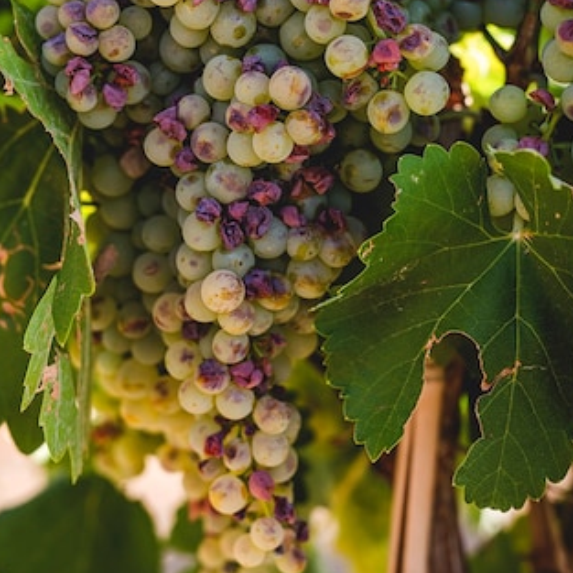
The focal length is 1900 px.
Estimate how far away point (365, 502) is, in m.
0.961
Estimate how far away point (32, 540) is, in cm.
99.0
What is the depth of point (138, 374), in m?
0.698
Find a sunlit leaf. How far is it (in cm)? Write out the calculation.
Position in the image: (476, 304)
Edge pixels: (451, 151), (498, 506)
Size in pixels = sqrt((498 - 451)^2 + (506 - 151)^2) = 358 px
Physical size ≈ 11.4 cm
Distance from the camera = focal length * physical size / size in pixels = 1900 * 11.4 / 358 = 60.5 cm
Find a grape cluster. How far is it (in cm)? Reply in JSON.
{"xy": [246, 132], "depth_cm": 61.1}
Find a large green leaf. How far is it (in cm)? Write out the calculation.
Position in the image: (70, 270)
Edge pixels: (22, 6), (74, 475)
Size in pixels = sqrt((74 - 22)^2 + (475 - 6)^2) = 472 px
Physical size ≈ 15.4 cm
Distance from the camera = focal length * physical size / size in pixels = 1900 * 15.4 / 472 = 62.0 cm
